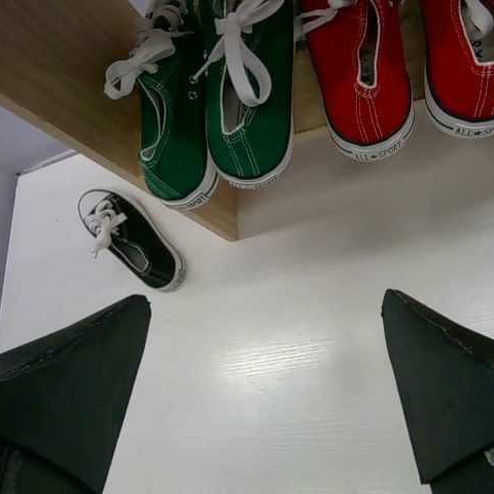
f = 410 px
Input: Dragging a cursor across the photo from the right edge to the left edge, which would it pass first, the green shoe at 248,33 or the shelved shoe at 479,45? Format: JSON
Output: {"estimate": "the shelved shoe"}
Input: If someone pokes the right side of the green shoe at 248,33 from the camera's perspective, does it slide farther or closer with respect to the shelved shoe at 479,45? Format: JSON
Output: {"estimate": "farther"}
